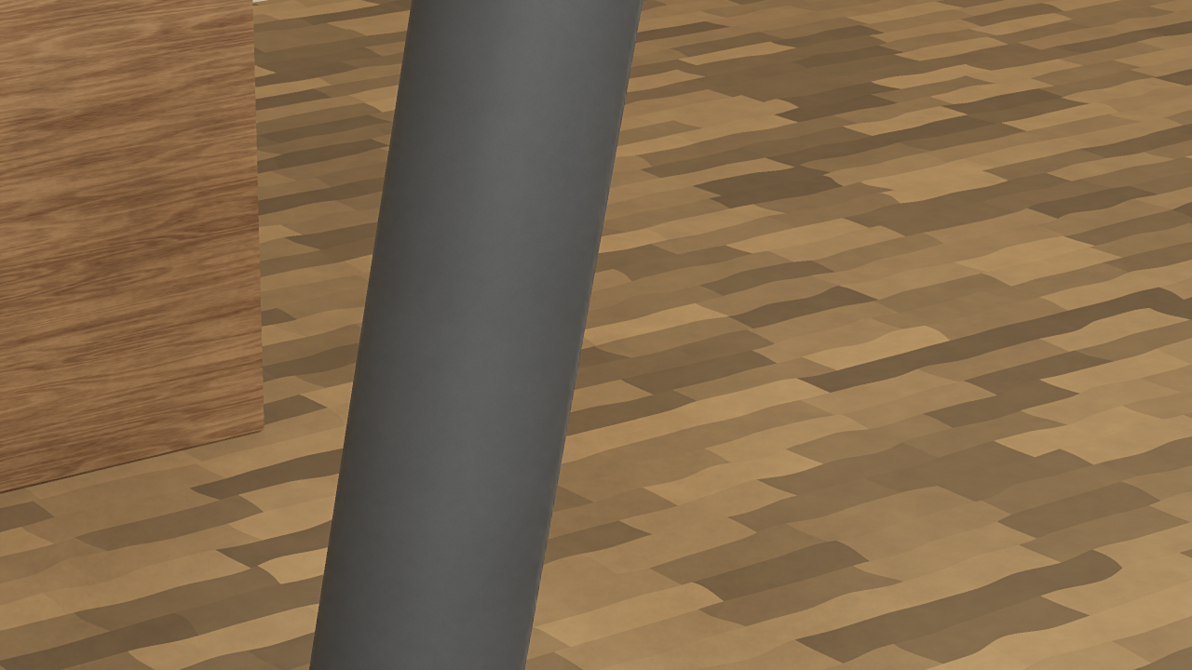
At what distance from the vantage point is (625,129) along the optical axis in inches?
203.70

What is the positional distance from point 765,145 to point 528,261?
13.446 ft

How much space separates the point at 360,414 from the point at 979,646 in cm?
238.6

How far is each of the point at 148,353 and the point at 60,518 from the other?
9.18 inches

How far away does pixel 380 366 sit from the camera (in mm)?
1037

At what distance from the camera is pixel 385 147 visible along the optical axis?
5072 mm

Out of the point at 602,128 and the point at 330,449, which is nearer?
the point at 602,128

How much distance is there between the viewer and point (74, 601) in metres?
3.463

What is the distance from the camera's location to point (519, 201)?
1.006 meters

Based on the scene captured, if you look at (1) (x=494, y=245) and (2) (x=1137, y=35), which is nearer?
(1) (x=494, y=245)

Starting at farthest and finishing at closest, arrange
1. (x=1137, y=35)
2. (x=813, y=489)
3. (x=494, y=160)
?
(x=1137, y=35) > (x=813, y=489) > (x=494, y=160)

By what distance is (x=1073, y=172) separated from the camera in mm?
4969

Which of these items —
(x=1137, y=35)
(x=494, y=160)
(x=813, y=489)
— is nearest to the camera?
(x=494, y=160)

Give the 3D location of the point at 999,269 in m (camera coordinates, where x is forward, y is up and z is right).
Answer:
(4.530, 0.087, 0.534)

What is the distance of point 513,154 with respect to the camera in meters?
1.001

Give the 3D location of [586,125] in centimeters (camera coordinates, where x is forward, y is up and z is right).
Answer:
(100.6, 6.2, -0.3)

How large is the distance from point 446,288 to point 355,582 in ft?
0.340

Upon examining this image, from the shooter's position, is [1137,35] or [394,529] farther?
[1137,35]

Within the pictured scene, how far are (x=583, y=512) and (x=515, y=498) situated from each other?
8.731 feet

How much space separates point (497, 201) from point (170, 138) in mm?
2782

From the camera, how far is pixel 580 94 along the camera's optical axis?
1.001m

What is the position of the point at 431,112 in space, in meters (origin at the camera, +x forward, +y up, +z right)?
(1.006, 0.066, -0.048)

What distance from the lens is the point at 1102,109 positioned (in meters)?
5.305
